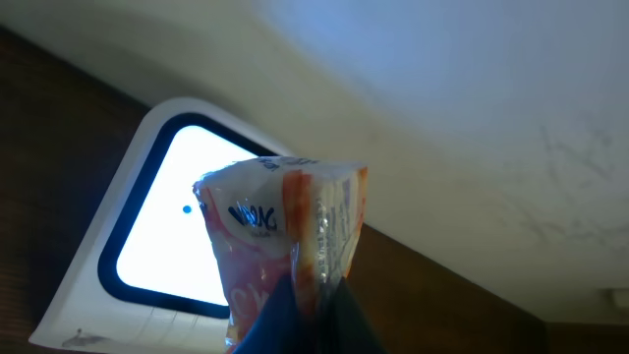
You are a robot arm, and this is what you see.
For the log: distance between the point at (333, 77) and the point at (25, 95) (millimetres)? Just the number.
178

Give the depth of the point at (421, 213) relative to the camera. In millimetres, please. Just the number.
316

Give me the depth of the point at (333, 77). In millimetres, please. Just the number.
186

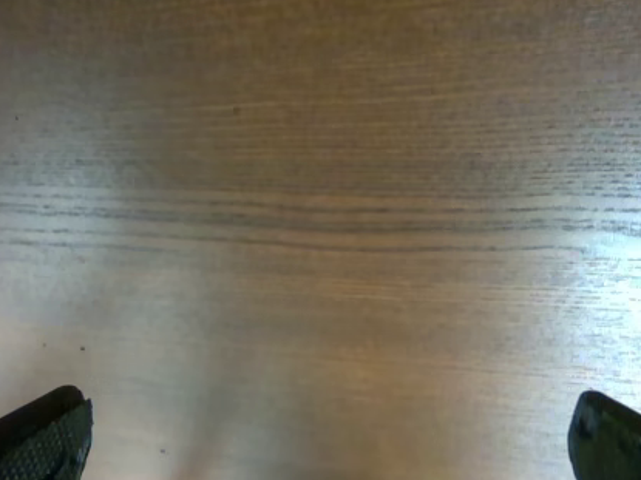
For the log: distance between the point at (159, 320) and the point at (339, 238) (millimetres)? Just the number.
126

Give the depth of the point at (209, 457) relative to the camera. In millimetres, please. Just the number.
361

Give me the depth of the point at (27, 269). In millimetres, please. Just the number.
289

